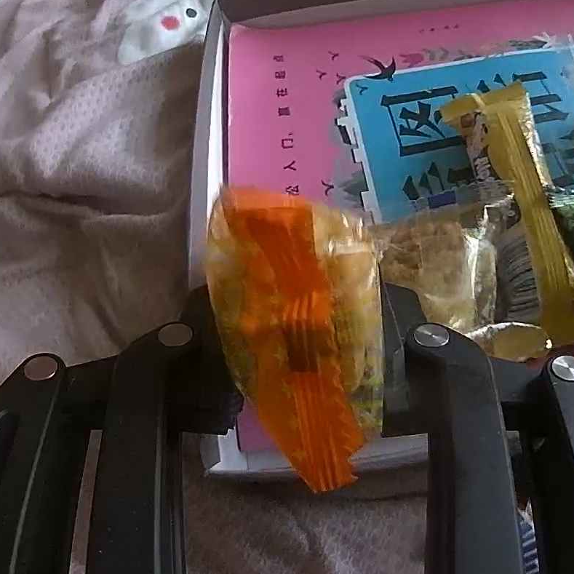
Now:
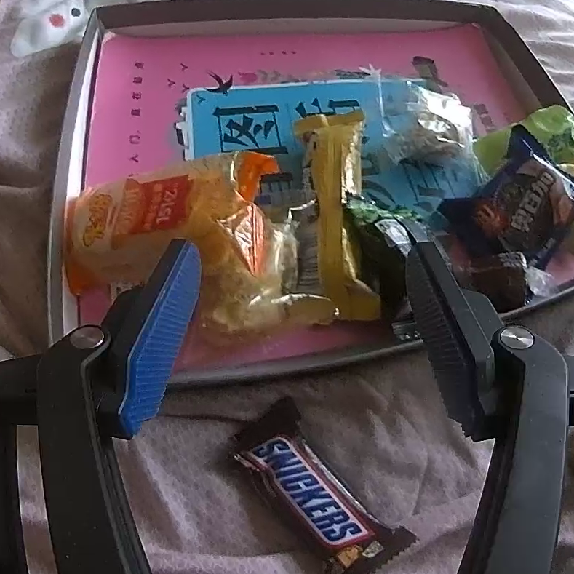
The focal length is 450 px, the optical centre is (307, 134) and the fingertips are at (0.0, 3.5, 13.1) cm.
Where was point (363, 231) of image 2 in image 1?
out of view
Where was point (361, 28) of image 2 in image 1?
out of view
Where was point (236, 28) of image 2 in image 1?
[387, 6]
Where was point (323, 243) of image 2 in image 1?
[535, 248]
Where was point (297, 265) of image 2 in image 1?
[496, 284]
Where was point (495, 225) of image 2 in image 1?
out of view
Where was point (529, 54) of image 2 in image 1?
out of view
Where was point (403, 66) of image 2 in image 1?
out of view
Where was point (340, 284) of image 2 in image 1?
[565, 299]
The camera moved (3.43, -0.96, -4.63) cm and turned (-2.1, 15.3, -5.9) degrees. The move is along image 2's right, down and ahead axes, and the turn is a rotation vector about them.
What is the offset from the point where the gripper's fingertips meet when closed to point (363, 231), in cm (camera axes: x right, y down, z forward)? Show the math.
In image 1: out of view, so can't triangulate
Estimated depth ≈ 19.1 cm
Right of the camera = (x - centre x) × depth / focal length = (363 - 307) × 19.1 / 450 = 2.4 cm
Down from the camera = (y - centre y) × depth / focal length = (231 - 134) × 19.1 / 450 = 4.1 cm
From the fingertips = (right, down, depth) - fingertips = (2.4, 4.1, 19.1) - (0.0, 3.5, 13.1) = (2.4, 0.6, 6.0) cm
Would the fingertips close on that exact spot? no
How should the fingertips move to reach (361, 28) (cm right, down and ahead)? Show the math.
In image 1: out of view, so can't triangulate
Estimated depth ≈ 32.1 cm
Right of the camera ≈ 4.0 cm
Down from the camera ≈ -7.7 cm
From the fingertips = (right, down, depth) - fingertips = (4.0, -7.7, 32.1) - (0.0, 3.5, 13.1) = (4.0, -11.2, 19.0) cm
Would the fingertips close on that exact spot? no
